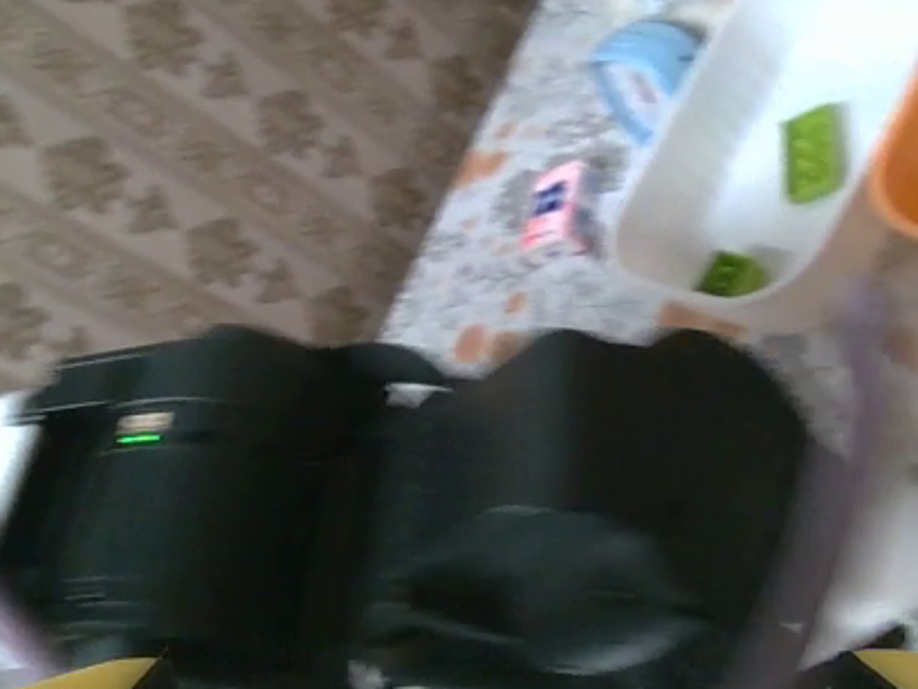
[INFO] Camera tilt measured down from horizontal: 33 deg
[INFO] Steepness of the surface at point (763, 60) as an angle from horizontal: 79 deg
